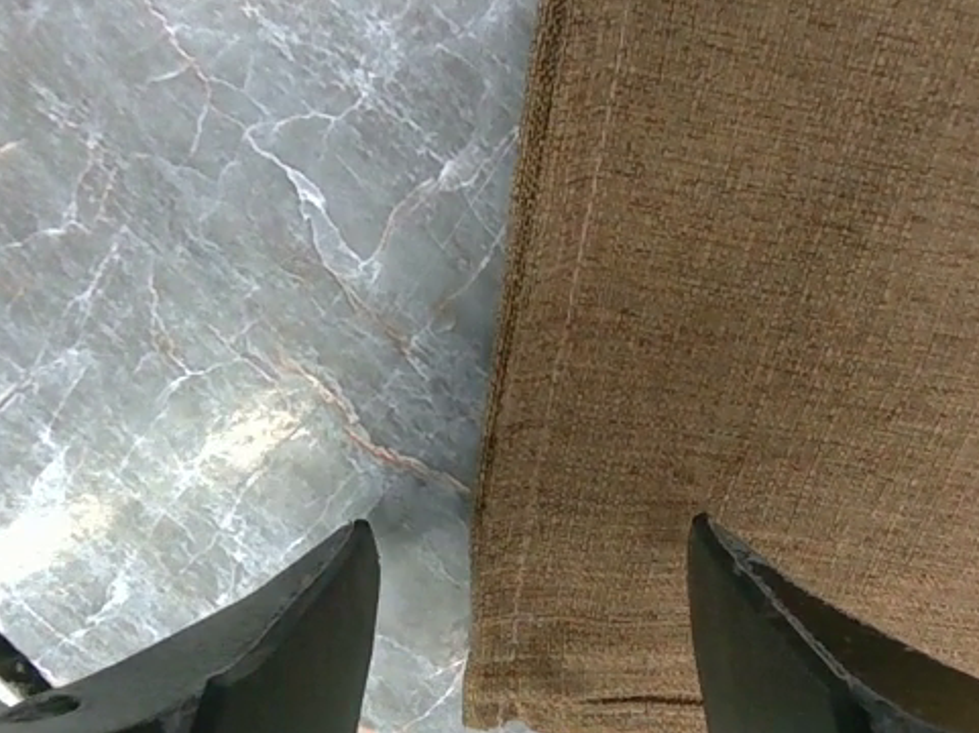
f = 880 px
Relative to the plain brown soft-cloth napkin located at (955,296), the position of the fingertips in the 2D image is lower.
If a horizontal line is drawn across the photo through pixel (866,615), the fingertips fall above it.
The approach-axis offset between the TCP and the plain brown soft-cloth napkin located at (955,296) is 2.4 centimeters.
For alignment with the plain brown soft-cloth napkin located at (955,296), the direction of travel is right.
